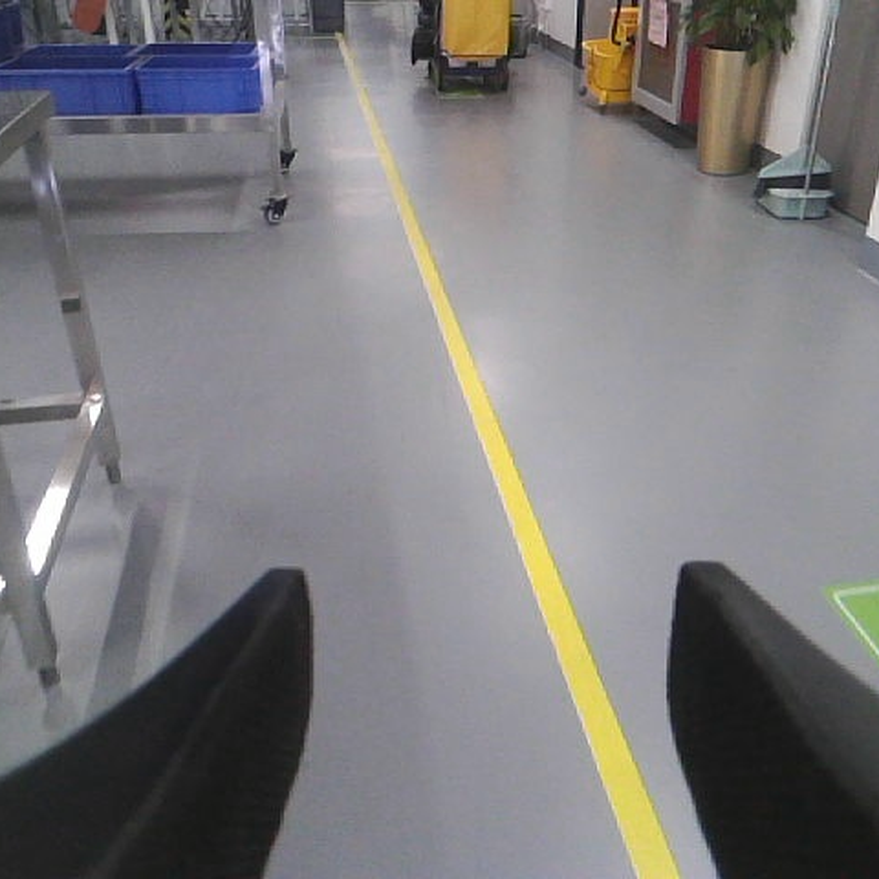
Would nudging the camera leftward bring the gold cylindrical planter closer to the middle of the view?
no
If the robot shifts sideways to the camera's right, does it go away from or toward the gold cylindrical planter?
toward
